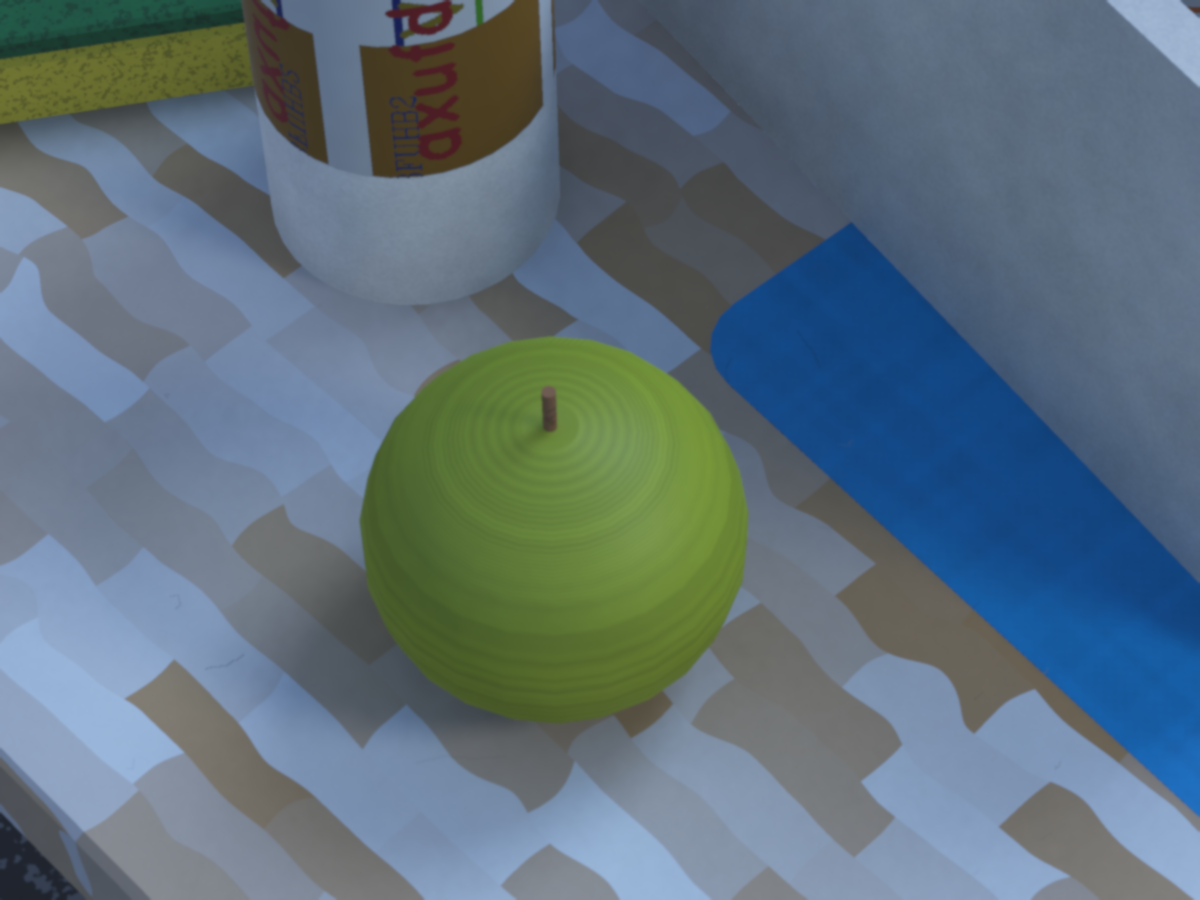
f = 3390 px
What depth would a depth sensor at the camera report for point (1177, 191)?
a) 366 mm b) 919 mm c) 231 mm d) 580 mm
d
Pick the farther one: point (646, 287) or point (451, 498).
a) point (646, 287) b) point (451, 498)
a
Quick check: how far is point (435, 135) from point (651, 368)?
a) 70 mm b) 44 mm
a
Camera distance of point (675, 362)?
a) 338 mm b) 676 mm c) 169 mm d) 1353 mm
b
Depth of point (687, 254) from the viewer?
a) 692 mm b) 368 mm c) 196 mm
a
